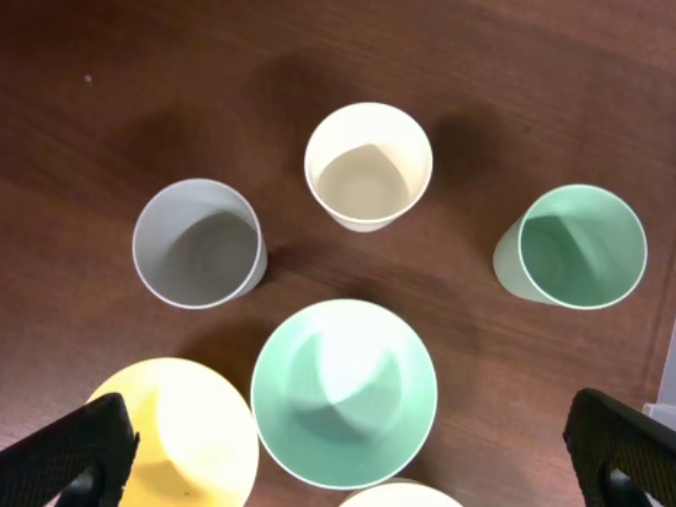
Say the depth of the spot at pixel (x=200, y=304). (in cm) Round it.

Around 29 centimeters

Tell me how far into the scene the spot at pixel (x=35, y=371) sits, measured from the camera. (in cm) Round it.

Around 35 centimeters

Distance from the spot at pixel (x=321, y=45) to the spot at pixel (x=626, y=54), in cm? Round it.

Around 26 centimeters

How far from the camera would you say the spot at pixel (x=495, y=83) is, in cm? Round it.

Around 37 centimeters

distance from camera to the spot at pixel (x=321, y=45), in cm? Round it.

Around 38 centimeters

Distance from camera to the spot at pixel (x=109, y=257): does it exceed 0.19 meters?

Yep

